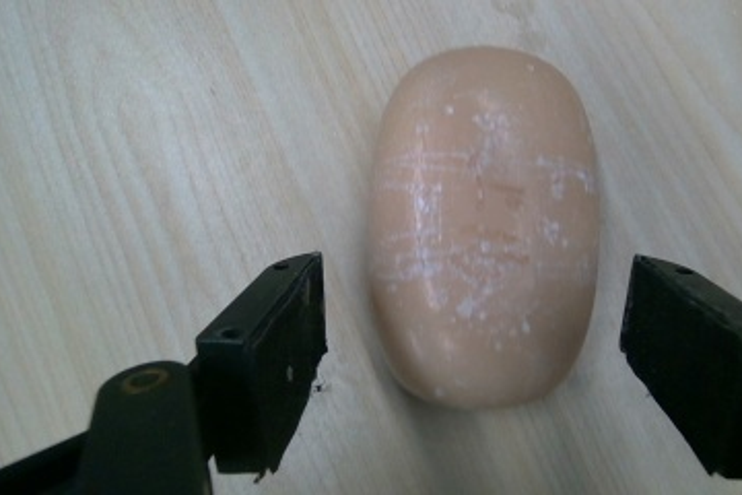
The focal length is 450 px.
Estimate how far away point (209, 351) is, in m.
0.062
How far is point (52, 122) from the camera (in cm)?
12.9
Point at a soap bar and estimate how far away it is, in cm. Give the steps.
Pixel: (483, 232)
Edge pixels: (483, 48), (483, 407)
Size in pixels = 407 - 48 = 359 px
Actual size ≈ 8.9 cm
Depth = focal length * actual size / size in pixels = 450 * 8.9 / 359 = 11.2 cm
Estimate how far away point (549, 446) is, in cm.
12.8
